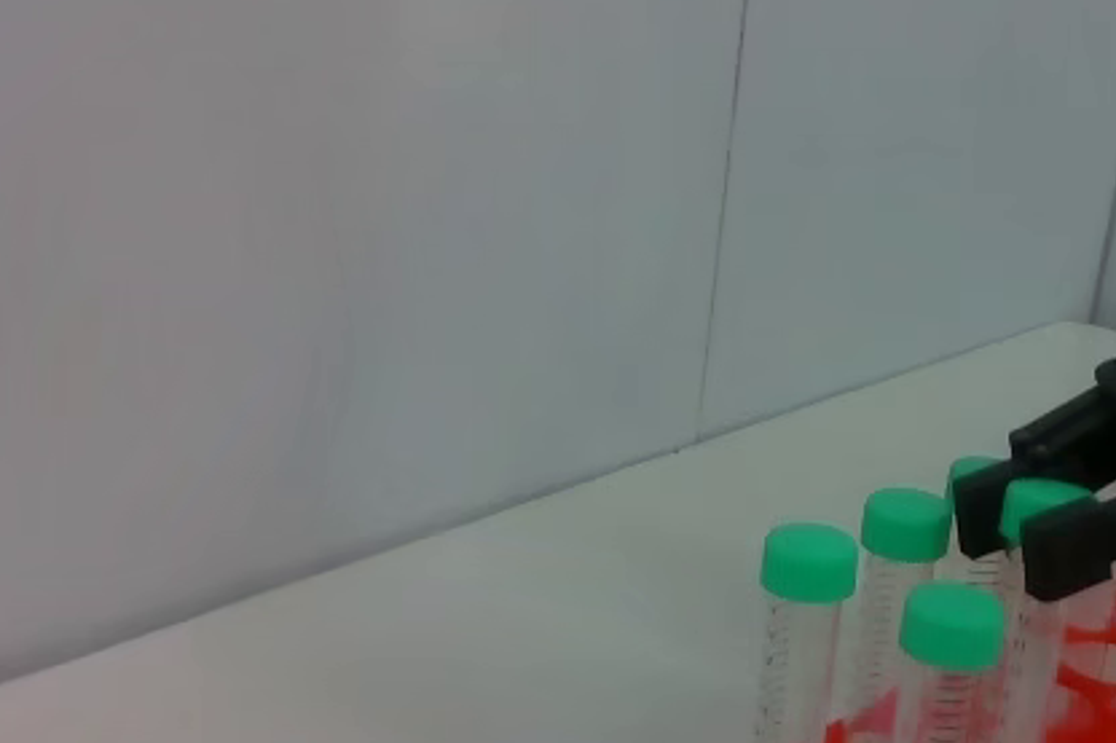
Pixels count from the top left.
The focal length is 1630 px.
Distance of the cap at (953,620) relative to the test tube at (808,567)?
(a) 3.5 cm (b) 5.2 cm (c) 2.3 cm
a

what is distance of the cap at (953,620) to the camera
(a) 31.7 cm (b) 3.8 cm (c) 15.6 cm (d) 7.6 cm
a

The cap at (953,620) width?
1.9 cm

